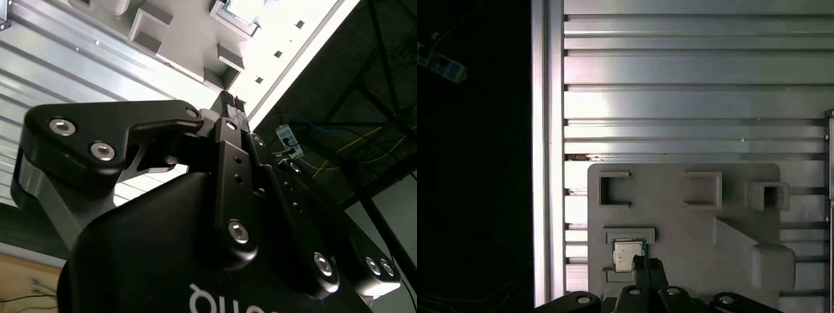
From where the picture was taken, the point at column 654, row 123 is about 14 inches away.
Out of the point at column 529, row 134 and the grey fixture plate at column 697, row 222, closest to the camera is the grey fixture plate at column 697, row 222.
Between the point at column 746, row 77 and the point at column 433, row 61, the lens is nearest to the point at column 746, row 77.
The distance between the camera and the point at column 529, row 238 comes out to 48 inches.
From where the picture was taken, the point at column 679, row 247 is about 14 inches away.
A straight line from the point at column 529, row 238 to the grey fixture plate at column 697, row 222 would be 40 inches long.
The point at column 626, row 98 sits 14 inches from the camera.
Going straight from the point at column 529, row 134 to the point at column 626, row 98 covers 37 inches.
